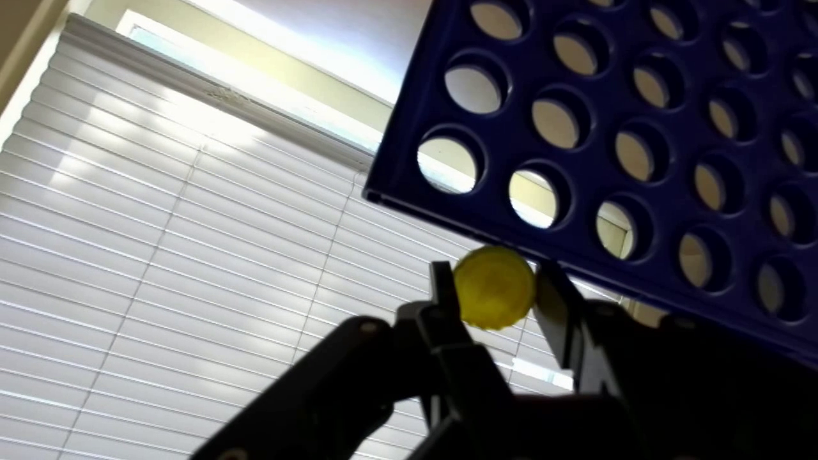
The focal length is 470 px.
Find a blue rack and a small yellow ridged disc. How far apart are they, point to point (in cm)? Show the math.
Blue rack: pixel (762, 87), depth ≈ 16.6 cm
Small yellow ridged disc: pixel (493, 272), depth ≈ 14.7 cm
Gap in the image plane ≈ 11.7 cm
Depth gap = 16.6 - 14.7 = 1.9 cm
Total distance = √(gap in the image plane² + depth gap²) = √(11.7² + 1.9²) = 11.9 cm
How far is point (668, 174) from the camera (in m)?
0.158
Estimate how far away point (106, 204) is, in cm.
53.3
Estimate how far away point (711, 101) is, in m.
0.168
